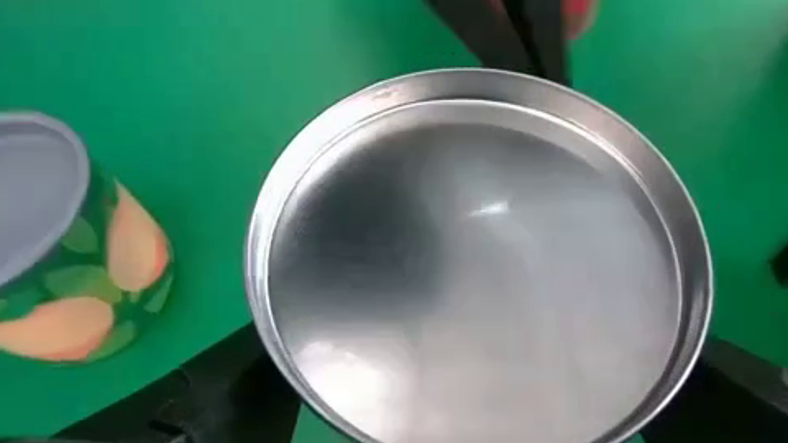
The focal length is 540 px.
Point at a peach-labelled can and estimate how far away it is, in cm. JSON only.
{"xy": [27, 243], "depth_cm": 15.1}
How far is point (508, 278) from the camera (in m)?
0.083
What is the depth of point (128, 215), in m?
0.174
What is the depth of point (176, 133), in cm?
24.7
